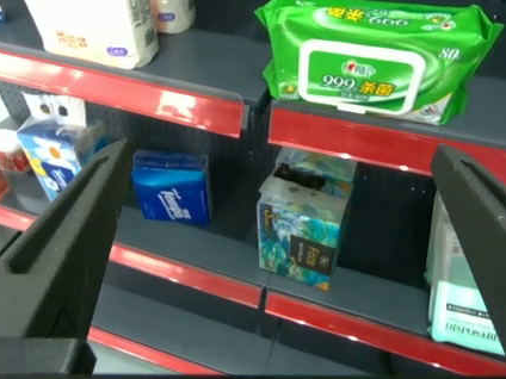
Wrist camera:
If this photo were flipped vertically, which side would the green wipes pack be on, right or left?
Right.
Was the camera aimed too far left to have the blue box at [168, 174] centred?
No.
